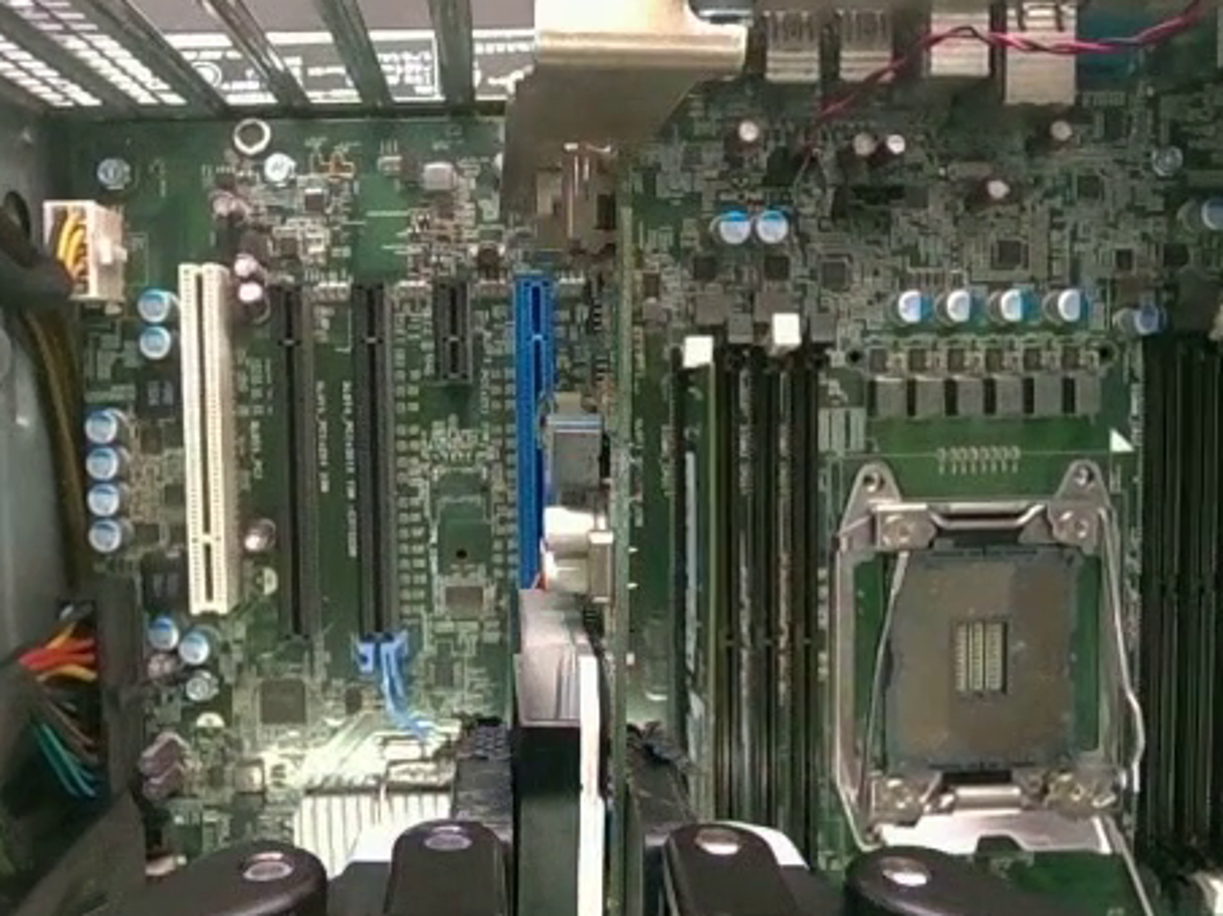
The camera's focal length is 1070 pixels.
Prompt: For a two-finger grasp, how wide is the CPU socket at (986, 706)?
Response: 0.079 m

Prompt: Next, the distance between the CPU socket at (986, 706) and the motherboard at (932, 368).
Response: 0.090 m

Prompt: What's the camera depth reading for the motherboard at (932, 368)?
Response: 0.274 m

